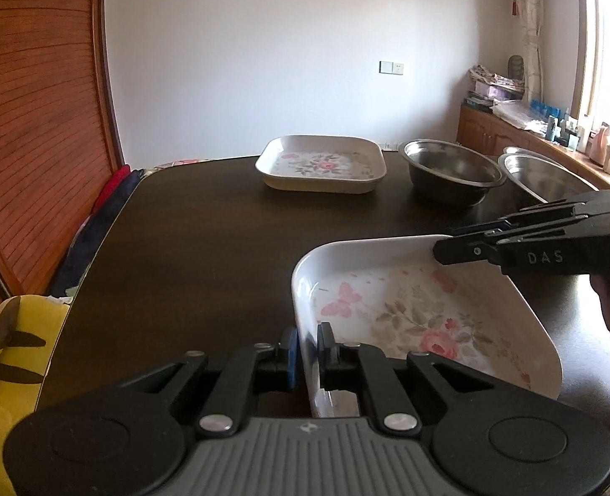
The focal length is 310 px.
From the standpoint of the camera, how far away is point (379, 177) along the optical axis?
0.299 metres

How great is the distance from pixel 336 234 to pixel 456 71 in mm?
2091

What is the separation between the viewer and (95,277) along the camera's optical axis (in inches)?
8.47

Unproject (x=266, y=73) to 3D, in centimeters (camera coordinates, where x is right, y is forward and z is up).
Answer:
(-23.6, 164.8, 104.3)

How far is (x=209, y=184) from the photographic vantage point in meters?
0.339

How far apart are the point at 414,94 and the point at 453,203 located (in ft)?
6.090

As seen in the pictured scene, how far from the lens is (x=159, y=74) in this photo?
5.086 feet

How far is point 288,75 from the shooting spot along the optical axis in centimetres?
167.2

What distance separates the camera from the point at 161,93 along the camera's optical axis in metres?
1.622

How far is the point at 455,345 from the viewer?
16.0 centimetres

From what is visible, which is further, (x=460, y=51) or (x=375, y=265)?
(x=460, y=51)

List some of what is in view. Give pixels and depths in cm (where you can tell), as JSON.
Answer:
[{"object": "dark counter", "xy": [207, 228], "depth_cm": 26.5}, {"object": "floral plate", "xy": [412, 304], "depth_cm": 18.1}, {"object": "steel bowl", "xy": [450, 174]}]

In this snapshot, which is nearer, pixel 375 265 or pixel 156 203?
pixel 375 265

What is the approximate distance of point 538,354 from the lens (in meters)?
0.131

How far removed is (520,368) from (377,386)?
12.9cm

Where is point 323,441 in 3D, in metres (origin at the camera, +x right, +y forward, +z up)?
(0.003, 0.053, -0.038)

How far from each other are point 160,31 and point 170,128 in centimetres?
65.4

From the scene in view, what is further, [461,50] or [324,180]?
[461,50]
